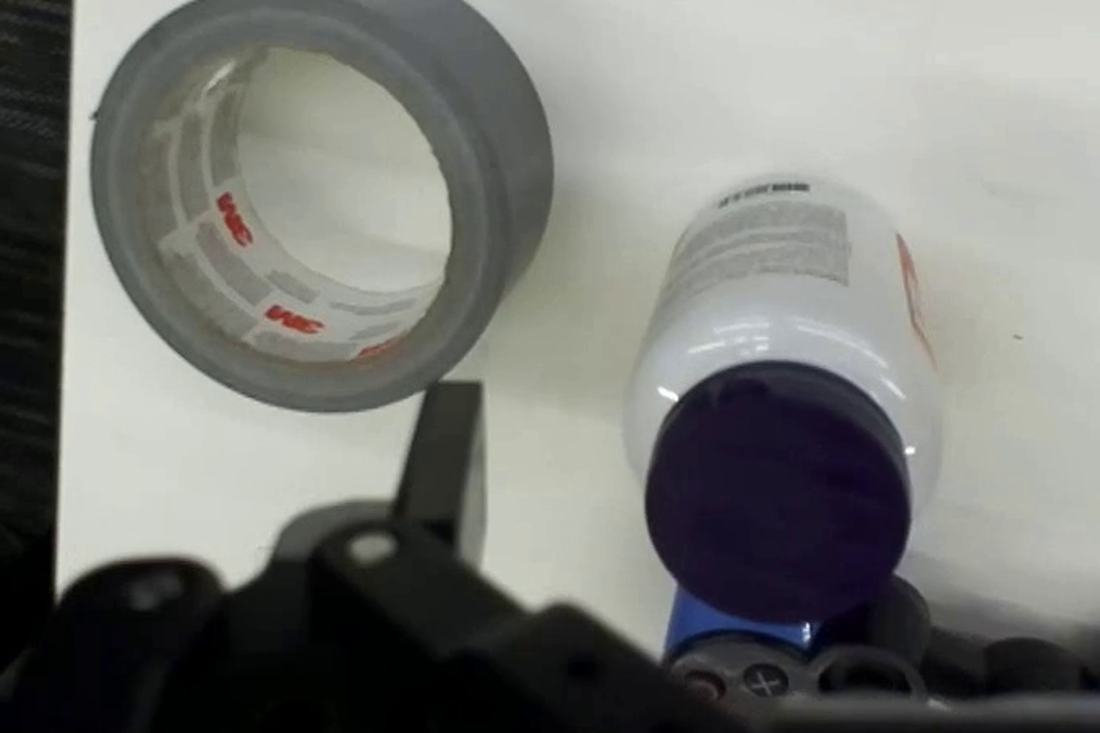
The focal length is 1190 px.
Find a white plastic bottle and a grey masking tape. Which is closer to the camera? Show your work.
White plastic bottle: at (784, 385), depth ≈ 20.5 cm
Grey masking tape: at (315, 344), depth ≈ 29.8 cm
Comparison: 20.5 < 29.8
Closer: white plastic bottle
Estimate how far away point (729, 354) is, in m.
0.22
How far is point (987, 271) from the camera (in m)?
0.30
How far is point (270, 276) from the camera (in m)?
0.32
